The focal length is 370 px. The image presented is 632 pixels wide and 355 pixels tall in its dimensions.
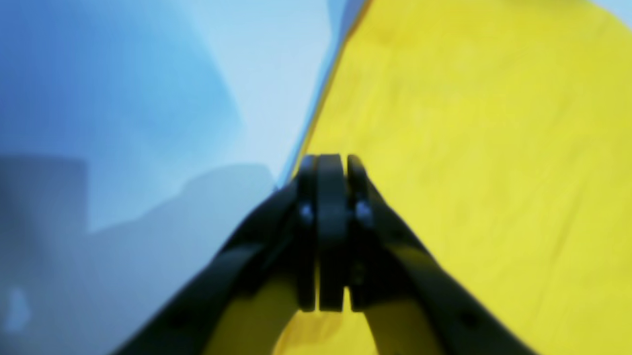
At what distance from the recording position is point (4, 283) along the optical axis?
0.14 metres

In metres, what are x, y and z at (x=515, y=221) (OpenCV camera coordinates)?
(0.098, 0.022, 0.175)

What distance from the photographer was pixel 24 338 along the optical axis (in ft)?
0.48

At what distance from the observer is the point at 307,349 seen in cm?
15.7

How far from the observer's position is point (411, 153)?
167 mm

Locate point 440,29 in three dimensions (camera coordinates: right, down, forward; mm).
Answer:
(57, -67, 169)

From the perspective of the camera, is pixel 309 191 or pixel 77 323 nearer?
pixel 309 191

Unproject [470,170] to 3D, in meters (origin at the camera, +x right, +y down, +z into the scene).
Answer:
(0.073, -0.003, 0.171)

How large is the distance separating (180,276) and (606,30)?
23.2cm

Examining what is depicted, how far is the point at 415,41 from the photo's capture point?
0.17 m

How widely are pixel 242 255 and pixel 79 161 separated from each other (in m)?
0.11

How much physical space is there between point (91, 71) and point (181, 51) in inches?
1.41

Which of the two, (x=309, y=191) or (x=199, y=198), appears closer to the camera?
(x=309, y=191)

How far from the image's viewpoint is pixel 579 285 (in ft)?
0.59

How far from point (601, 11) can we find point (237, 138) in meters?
0.19

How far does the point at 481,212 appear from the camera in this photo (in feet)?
0.56

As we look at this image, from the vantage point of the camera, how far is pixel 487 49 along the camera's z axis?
173mm

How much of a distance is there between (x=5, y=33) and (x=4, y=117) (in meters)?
0.03

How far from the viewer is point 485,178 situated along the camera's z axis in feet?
0.57

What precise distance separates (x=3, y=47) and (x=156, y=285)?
11.0cm

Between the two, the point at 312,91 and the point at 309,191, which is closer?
the point at 309,191
